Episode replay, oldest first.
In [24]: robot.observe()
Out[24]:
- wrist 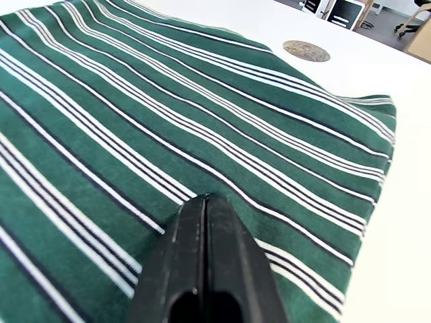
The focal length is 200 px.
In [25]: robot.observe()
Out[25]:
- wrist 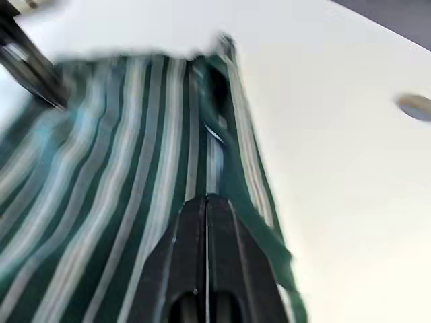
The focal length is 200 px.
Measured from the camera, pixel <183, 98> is 21.0 cm away.
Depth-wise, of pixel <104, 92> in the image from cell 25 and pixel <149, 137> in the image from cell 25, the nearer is pixel <149, 137> in the image from cell 25.
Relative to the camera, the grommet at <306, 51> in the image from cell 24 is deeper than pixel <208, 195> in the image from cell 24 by 17.2 cm.
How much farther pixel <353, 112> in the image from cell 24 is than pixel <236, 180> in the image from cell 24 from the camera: 3.0 cm.
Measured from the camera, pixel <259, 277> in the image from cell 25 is 5.6 cm away.
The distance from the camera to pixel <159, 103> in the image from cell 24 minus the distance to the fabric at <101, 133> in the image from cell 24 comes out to 2.0 cm.
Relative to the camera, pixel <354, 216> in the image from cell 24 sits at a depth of 10.3 cm.
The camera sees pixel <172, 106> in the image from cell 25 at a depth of 20.5 cm.
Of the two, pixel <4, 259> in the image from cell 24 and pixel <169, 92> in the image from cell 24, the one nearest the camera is pixel <4, 259> in the image from cell 24.
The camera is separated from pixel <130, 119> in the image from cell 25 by 20.0 cm.
